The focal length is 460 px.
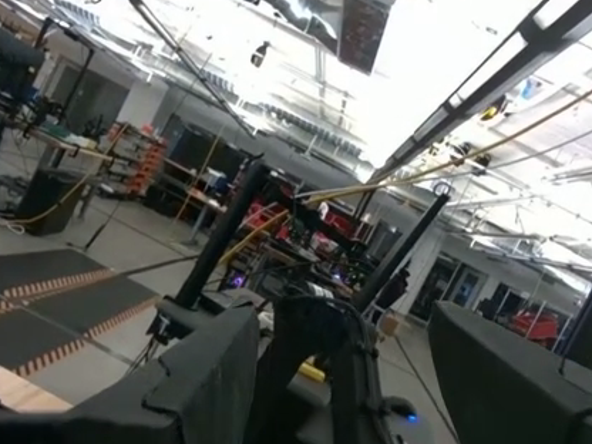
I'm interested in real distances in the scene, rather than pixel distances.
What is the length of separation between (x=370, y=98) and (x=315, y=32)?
1.11 m

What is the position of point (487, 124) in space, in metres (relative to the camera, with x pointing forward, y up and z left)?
(4.226, 0.894, -1.761)

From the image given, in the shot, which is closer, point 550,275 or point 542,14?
point 542,14

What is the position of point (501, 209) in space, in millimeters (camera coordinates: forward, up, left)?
(4752, 124, -2141)

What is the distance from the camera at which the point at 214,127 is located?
18.057 ft

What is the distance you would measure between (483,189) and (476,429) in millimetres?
5175

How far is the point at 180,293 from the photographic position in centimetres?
113.8

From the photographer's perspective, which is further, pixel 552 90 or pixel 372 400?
pixel 552 90

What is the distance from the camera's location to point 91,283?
11.650ft

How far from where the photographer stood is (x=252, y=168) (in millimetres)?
1112

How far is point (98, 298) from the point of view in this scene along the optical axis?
133.01 inches

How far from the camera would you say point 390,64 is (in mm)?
3986

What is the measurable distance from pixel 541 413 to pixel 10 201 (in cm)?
481.3

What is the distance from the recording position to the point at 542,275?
16.137ft

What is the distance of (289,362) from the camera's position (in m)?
0.58

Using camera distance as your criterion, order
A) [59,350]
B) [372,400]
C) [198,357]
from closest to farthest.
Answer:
[198,357]
[372,400]
[59,350]

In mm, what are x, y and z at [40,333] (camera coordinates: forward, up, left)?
(2552, -623, 1421)

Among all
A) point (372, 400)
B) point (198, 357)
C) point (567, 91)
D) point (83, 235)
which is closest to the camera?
point (198, 357)

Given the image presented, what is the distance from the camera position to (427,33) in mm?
3222

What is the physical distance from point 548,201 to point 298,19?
115.33 inches

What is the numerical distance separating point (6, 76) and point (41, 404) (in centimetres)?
392.7

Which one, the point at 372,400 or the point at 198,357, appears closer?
the point at 198,357

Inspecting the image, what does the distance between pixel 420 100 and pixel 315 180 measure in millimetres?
1589
